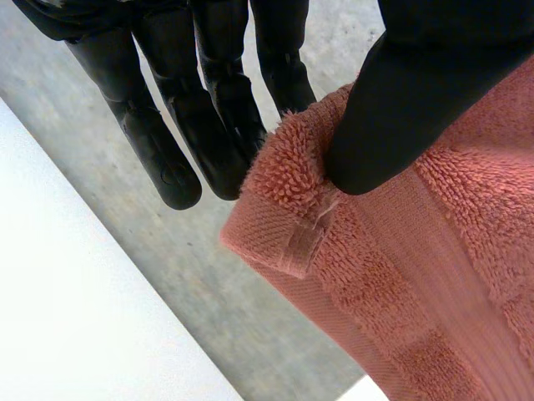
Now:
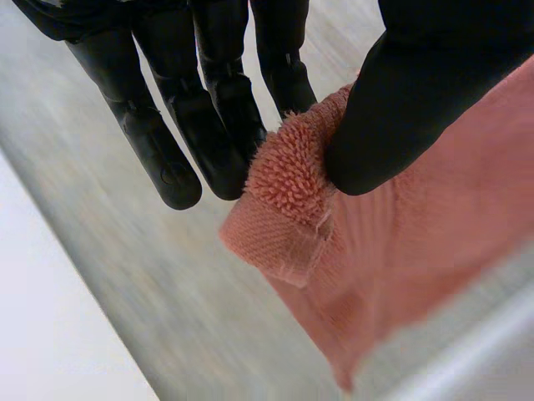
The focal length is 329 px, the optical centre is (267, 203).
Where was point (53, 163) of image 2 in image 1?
[115, 198]
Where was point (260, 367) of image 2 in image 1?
[289, 338]
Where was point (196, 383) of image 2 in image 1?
[242, 354]
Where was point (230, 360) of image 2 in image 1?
[266, 335]
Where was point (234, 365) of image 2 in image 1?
[270, 339]
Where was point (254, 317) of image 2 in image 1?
[281, 302]
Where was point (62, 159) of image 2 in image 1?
[122, 194]
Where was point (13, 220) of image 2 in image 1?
[93, 246]
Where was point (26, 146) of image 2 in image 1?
[92, 186]
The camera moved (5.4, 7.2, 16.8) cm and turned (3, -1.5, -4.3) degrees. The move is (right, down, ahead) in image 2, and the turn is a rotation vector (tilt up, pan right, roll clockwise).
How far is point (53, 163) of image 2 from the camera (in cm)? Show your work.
Match in image 1: (115, 198)
Lens distortion: small
Corrected for the turn = (115, 198) rotated by (-3, 1.5, 4.3) degrees = (126, 204)
Shift in x = 126 - 53 = 73 px
Pixels from centre = 126 - 267 = -141 px
Depth = (focal length * move right - pixels from centre * move ahead) / shift = (329 * 5.4 - (-141) * 16.8) / 73 = (1776.6 - (-2368.8)) / 73 = 4145.4 / 73 = 56.8 cm
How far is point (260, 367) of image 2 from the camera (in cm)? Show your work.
Match in image 1: (289, 338)
Lens distortion: small
Corrected for the turn = (289, 338) rotated by (-3, 1.5, 4.3) degrees = (287, 360)
Shift in x = 287 - 260 = 27 px
Pixels from centre = 287 - 267 = 20 px
Depth = (focal length * move right - pixels from centre * move ahead) / shift = (329 * 5.4 - 20 * 16.8) / 27 = (1776.6 - 336) / 27 = 1440.6 / 27 = 53.4 cm
